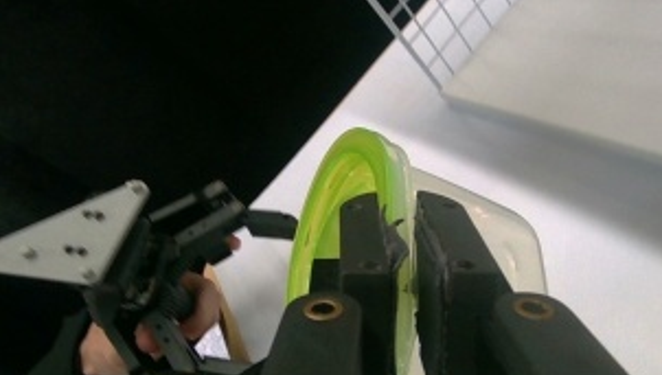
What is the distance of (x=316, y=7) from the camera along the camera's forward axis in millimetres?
1234

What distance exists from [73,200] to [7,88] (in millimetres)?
273

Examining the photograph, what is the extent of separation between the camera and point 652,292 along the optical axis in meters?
0.208

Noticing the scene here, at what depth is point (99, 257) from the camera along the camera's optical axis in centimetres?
26.9

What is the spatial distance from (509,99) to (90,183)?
107.6cm

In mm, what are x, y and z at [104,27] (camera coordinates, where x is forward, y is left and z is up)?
(1056, 483, 342)

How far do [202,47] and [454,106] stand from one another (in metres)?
0.914

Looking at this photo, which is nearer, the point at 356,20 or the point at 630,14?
the point at 630,14

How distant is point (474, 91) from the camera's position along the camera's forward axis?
351mm

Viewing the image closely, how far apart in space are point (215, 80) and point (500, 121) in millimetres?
976

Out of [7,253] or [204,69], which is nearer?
[7,253]

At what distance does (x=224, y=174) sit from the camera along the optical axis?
1286 mm

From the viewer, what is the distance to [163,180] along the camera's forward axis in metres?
1.224

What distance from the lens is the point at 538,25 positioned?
0.345 metres

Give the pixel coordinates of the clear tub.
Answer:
(489, 240)

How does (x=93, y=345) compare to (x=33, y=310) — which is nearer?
(x=93, y=345)

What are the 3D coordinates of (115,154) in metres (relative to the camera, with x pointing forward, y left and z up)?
(1.152, 0.506, 0.077)

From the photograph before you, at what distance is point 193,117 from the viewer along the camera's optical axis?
1207mm
